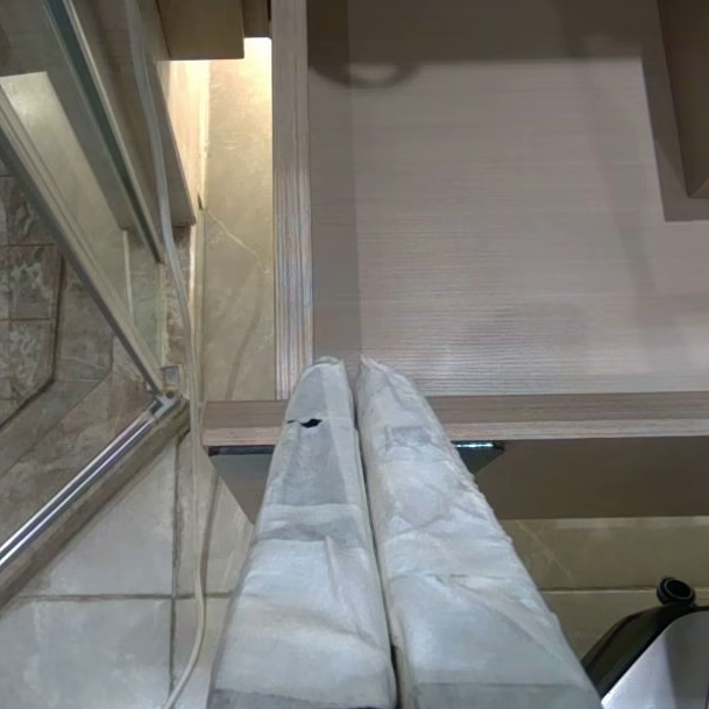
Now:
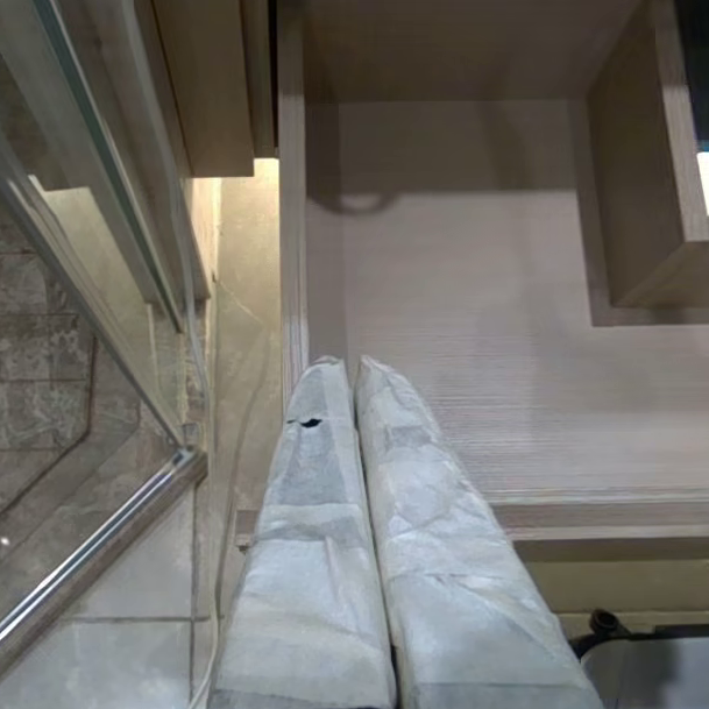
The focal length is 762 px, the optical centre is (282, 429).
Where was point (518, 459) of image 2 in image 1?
[574, 381]
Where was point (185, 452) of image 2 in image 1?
[165, 399]
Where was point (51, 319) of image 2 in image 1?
[12, 251]
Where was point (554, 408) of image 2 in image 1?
[618, 319]
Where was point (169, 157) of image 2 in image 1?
[134, 13]
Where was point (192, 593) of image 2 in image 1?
[173, 565]
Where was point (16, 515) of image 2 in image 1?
out of view
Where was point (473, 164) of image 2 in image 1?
[510, 29]
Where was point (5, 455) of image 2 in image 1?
out of view
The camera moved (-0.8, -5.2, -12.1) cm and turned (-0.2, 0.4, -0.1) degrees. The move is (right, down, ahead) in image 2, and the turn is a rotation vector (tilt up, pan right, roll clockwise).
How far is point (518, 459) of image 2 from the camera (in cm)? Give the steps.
Match in image 1: (574, 381)
Lens distortion: small
Without the rotation = (574, 381) rotated by (0.2, -0.4, 0.1) degrees = (568, 379)
Parallax in y = 379 - 459 = -80 px
Pixels from centre = 379 - 429 = -50 px
Depth = (focal length × move down - pixels from centre × move ahead) / parallax = (762 × (-5.2) - (-50) × (-12.1)) / (-80) = (-3962.4 - 605) / (-80) = -4567.4 / (-80) = 57.1 cm
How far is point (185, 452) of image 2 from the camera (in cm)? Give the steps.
Match in image 1: (165, 399)
Lens distortion: small
Without the rotation = (165, 399) rotated by (0.2, -0.4, 0.1) degrees = (160, 396)
Parallax in y = 396 - 452 = -56 px
Pixels from centre = 396 - 429 = -33 px
Depth = (focal length × move down - pixels from centre × move ahead) / parallax = (762 × (-5.2) - (-33) × (-12.1)) / (-56) = (-3962.4 - 399.3) / (-56) = -4361.7 / (-56) = 77.9 cm
